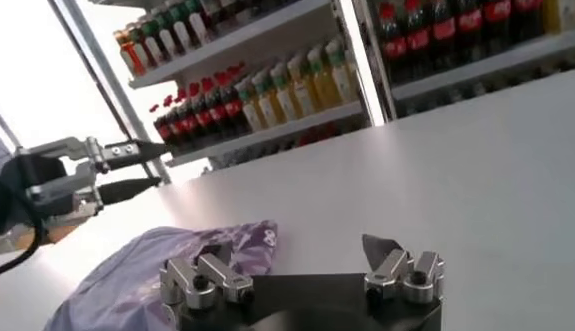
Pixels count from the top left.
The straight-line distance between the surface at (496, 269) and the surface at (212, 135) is 123.2cm.
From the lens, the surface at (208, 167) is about 166.0cm away.
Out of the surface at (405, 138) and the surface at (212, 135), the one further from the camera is the surface at (212, 135).
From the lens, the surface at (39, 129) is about 256.7cm away.
